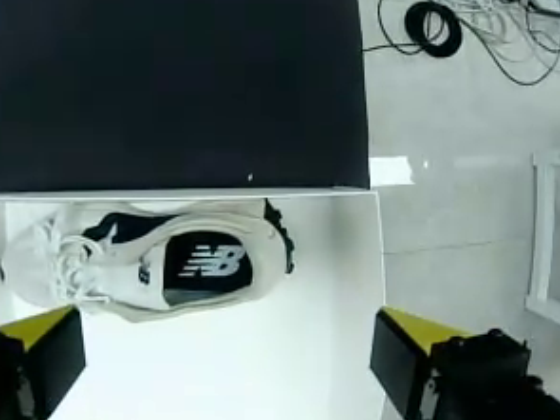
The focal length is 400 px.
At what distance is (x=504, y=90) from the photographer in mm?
1192

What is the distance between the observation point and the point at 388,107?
1.17m

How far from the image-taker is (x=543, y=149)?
1.22m

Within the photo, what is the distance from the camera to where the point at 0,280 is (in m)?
0.36

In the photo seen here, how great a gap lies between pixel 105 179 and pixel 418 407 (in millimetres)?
376

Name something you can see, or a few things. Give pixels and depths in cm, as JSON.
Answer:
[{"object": "grey-and-white shoe", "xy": [158, 263], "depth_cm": 28.9}]

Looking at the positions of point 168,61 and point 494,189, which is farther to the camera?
point 494,189

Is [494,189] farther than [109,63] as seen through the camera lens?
Yes

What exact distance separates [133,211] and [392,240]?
3.233 ft

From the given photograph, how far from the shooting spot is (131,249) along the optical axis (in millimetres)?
300

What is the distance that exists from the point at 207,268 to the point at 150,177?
0.11 meters

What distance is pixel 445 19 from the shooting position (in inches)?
45.54

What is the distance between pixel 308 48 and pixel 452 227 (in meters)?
1.00

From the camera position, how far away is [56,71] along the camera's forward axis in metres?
0.37

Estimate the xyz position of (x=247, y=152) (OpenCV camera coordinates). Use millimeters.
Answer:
(-32, -56, 392)

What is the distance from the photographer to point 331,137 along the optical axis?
396 mm

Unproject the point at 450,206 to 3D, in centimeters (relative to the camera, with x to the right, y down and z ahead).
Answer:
(55.1, -0.2, 120.7)
